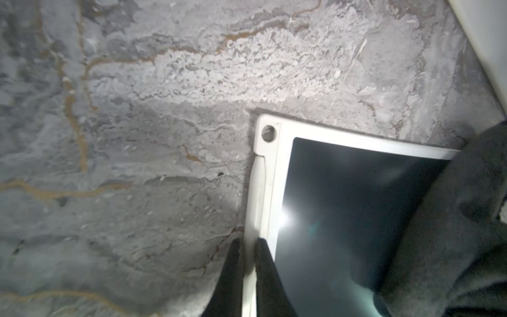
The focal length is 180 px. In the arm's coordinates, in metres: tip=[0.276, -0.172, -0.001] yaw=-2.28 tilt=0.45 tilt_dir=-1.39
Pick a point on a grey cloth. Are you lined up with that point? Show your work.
Grey cloth: at (446, 276)
Going straight down, the gripper lands at: (251, 252)
Gap right in the picture ≈ 0.131 m
Gap up in the picture ≈ -0.031 m
Picture right, in the arm's axes = (cos(yaw), sin(yaw)) = (cos(-2.28), sin(-2.28)) = (-0.651, -0.759)
Picture up, in the arm's axes = (-sin(yaw), cos(yaw)) = (0.759, -0.651)
Move = gap right × picture right + gap up × picture up = 0.131 × (-0.651, -0.759) + (-0.031) × (0.759, -0.651) = (-0.109, -0.079) m
Goal = tip + move = (0.276, -0.172) + (-0.109, -0.079) = (0.167, -0.251) m
Length of the move = √((-0.109)² + (-0.079)²) = 0.135 m
Lined up (within 0.02 m)? 0.135 ≥ 0.02, so no
